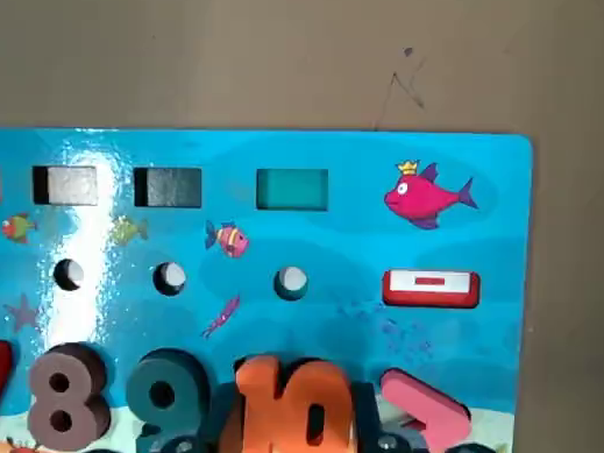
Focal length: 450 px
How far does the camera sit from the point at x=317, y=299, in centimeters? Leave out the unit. 15.6
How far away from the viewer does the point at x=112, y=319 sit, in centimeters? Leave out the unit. 16.6
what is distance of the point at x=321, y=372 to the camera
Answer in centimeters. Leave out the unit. 14.4
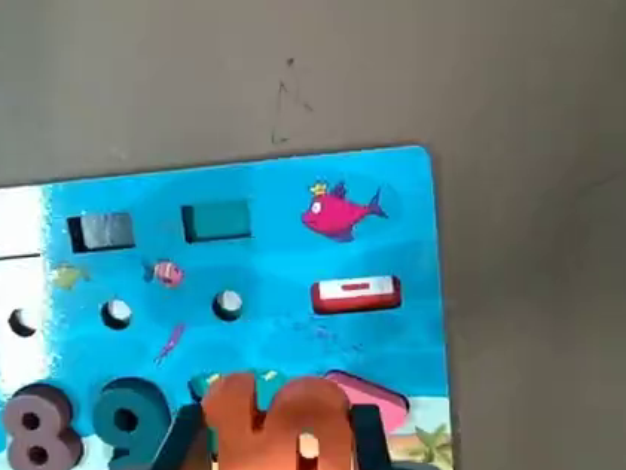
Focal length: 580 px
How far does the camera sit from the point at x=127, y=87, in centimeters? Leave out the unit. 21.0
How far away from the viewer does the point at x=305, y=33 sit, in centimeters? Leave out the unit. 20.3
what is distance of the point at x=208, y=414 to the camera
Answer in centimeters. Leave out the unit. 14.7
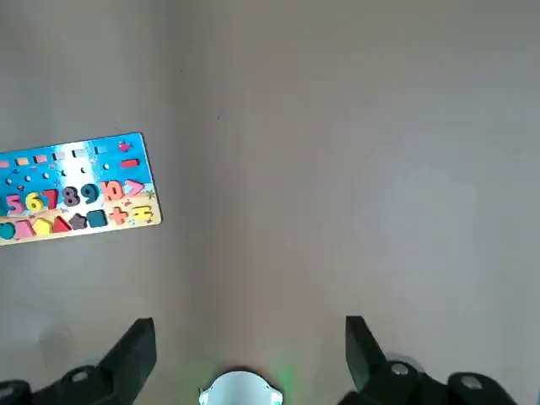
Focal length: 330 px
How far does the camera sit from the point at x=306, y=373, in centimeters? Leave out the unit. 72.6
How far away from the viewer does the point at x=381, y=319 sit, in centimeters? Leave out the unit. 69.1
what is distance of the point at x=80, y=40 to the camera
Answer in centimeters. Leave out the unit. 56.3
